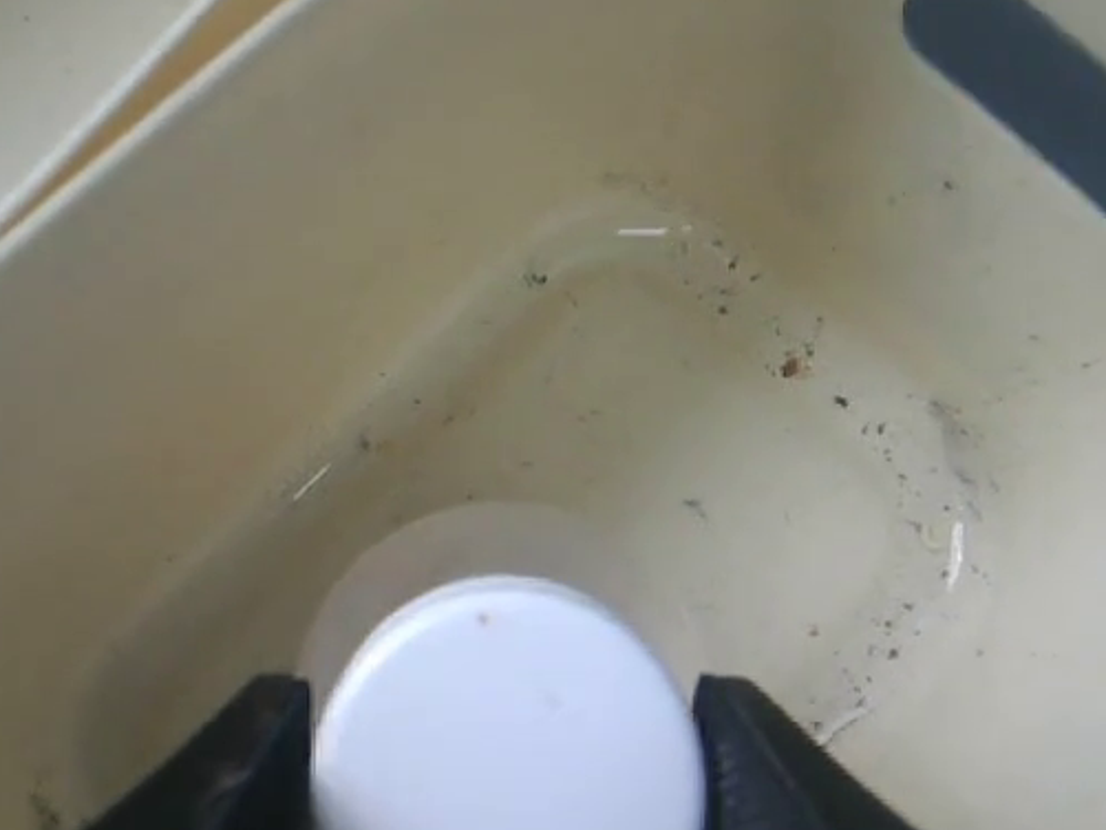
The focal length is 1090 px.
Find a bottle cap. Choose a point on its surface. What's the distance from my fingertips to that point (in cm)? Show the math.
Where the fingertips would meet: at (506, 754), depth ≈ 12.0 cm
Bottle cap: at (511, 778), depth ≈ 10.2 cm
Ahead = object depth - fingertip depth = 10.2 - 12.0 = -1.8 cm
Right of the fingertips ≈ 0.1 cm
Down from the fingertips ≈ -0.3 cm
Total distance = √(ahead² + right² + down²) = √((-1.8)² + 0.1² + (-0.3)²) = 1.8 cm
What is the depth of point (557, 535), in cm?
26.8
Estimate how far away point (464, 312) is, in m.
0.273
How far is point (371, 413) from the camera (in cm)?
26.8
